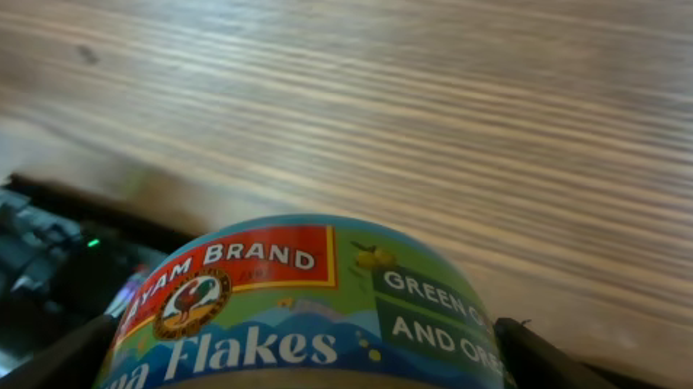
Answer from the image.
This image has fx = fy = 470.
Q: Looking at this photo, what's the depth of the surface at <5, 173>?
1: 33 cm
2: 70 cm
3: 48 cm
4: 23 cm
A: 3
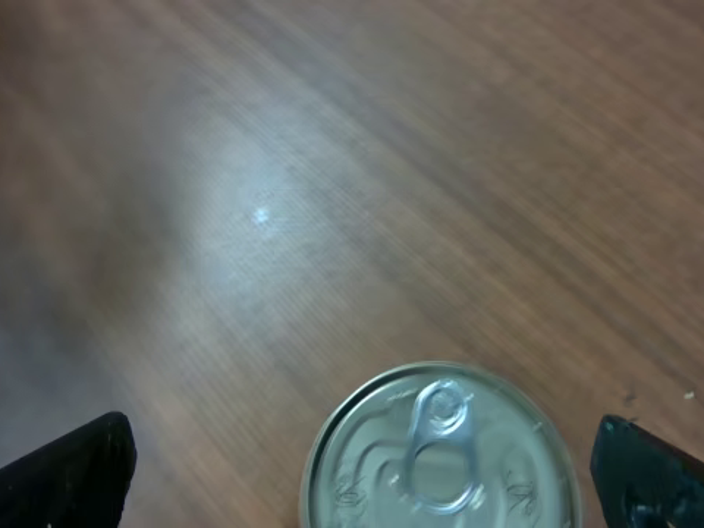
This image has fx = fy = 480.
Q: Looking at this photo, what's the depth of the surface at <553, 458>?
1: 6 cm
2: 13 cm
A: 2
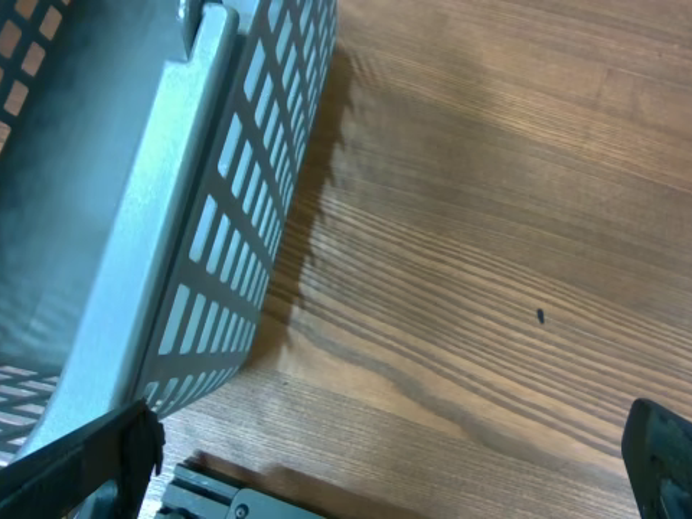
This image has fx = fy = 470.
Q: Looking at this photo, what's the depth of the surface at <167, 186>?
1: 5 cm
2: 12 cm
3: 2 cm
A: 2
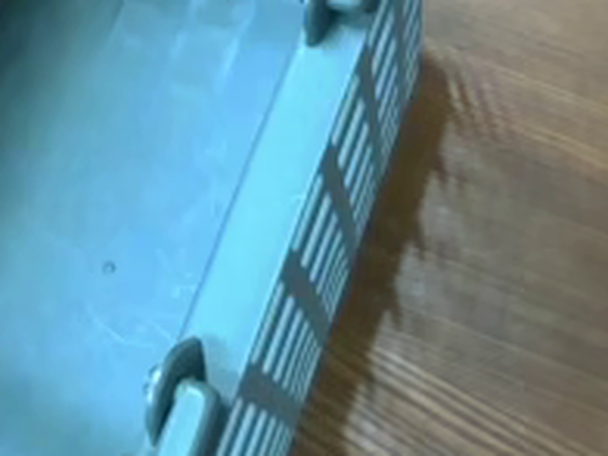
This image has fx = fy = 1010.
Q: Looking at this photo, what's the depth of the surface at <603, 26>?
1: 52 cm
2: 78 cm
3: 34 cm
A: 1
